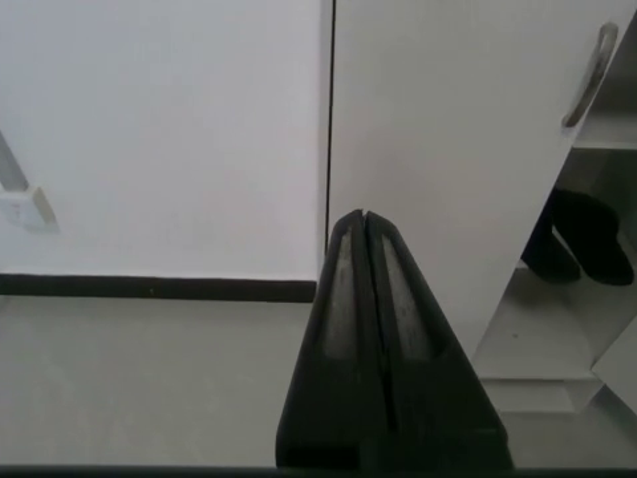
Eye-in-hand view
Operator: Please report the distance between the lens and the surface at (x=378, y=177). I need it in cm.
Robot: The camera sees the surface at (x=378, y=177) at a depth of 41.3 cm.
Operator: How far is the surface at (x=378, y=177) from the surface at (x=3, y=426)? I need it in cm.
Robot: Straight-line distance, the surface at (x=378, y=177) to the surface at (x=3, y=426): 79.6 cm.
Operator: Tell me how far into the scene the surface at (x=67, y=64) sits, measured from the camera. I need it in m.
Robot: In camera coordinates, the surface at (x=67, y=64) has a depth of 0.620 m.
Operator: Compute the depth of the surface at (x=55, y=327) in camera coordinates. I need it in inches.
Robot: Relative to the camera, the surface at (x=55, y=327) sits at a depth of 35.2 in.
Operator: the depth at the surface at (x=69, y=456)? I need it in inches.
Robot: The surface at (x=69, y=456) lies at roughly 27.8 in from the camera.
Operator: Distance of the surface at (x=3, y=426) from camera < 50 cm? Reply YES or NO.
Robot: NO.
